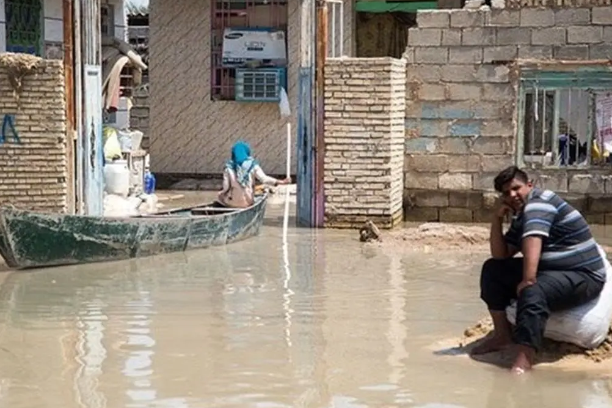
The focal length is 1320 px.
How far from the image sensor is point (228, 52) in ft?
74.2

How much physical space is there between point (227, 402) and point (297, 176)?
388 inches

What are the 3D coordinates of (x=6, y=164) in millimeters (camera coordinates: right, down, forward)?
(-3627, -473, 16074)

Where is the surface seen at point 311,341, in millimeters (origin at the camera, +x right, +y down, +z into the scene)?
(41, 960, 9232)

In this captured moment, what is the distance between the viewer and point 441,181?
16904mm

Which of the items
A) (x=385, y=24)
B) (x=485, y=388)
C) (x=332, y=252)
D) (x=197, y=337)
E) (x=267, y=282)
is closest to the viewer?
(x=485, y=388)

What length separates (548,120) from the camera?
55.6ft

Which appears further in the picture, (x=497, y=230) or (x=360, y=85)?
(x=360, y=85)

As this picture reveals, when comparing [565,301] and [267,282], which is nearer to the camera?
[565,301]

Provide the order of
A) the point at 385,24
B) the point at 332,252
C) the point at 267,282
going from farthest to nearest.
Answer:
the point at 385,24 → the point at 332,252 → the point at 267,282

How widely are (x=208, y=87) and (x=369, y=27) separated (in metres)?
3.16

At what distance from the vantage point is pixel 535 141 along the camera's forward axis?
672 inches

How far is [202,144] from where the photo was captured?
75.9 ft

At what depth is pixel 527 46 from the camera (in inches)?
652

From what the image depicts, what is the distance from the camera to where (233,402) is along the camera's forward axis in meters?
7.42

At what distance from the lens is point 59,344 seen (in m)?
9.15

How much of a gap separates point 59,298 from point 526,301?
15.7 feet

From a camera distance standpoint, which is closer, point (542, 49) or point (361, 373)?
point (361, 373)

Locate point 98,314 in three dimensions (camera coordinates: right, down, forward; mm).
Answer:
(-1625, 867, 10382)

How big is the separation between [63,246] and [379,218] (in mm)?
4910

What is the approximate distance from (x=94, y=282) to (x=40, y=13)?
9.21 meters

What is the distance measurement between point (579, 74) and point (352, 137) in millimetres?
3004

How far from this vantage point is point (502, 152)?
1673cm
